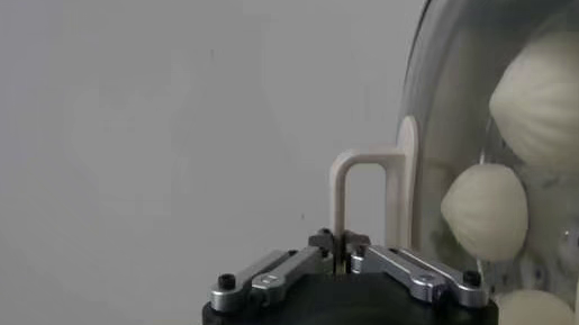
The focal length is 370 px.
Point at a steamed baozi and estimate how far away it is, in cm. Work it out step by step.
Location: (483, 206)
Endpoints: (484, 164), (484, 259)
Apparent size = 259 - 164 = 95 px
Physical size ≈ 7.2 cm
Distance from the camera = focal length × physical size / apparent size = 370 × 7.2 / 95 = 28.0 cm
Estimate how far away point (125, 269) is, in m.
0.539
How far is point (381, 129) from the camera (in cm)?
52.6
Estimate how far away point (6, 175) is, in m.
0.522
